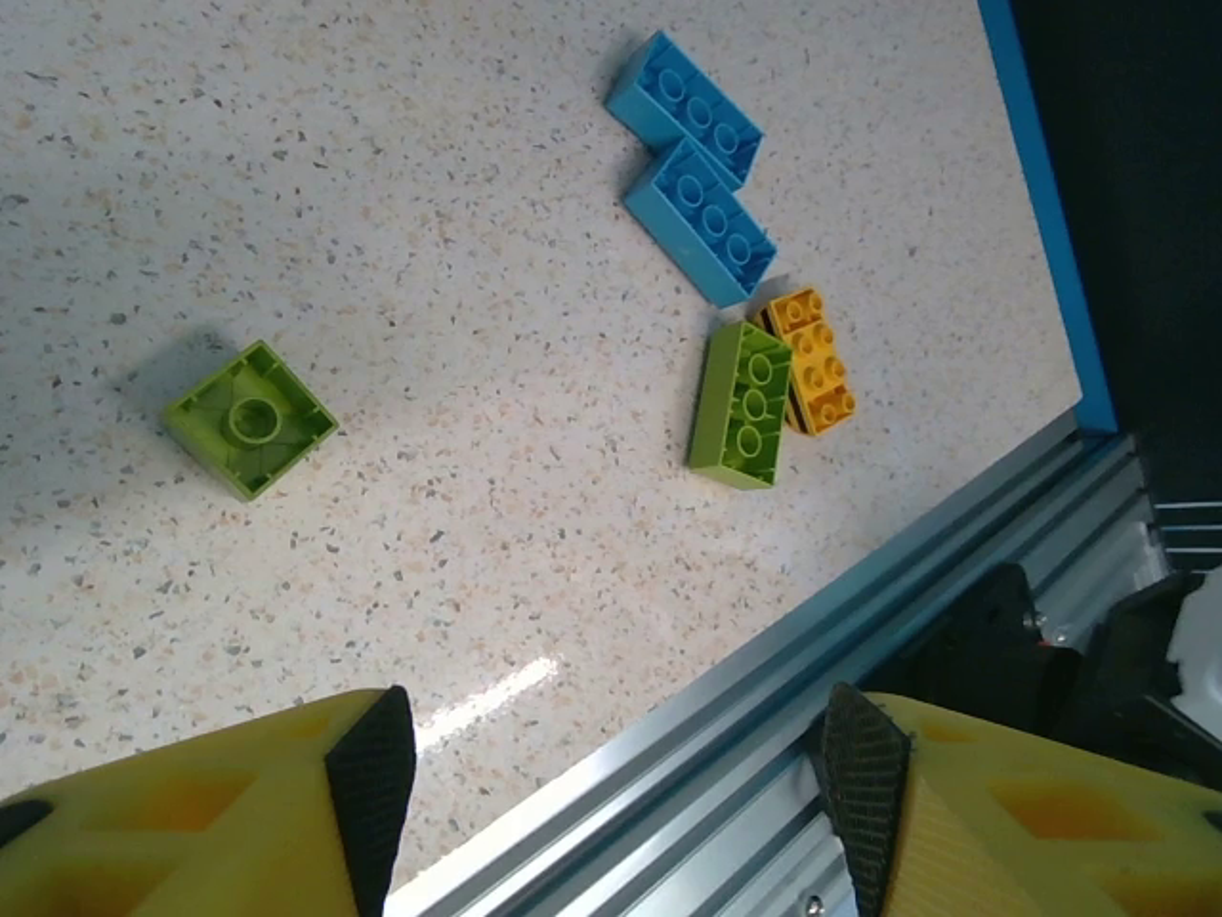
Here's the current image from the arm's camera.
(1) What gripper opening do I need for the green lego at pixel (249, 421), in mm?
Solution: The estimated width of the green lego at pixel (249, 421) is 33 millimetres.
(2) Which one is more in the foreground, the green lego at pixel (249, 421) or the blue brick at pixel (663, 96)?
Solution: Out of the green lego at pixel (249, 421) and the blue brick at pixel (663, 96), closest to the camera is the green lego.
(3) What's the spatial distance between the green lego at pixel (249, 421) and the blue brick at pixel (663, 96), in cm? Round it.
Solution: The 3D distance between the green lego at pixel (249, 421) and the blue brick at pixel (663, 96) comes to 20 centimetres.
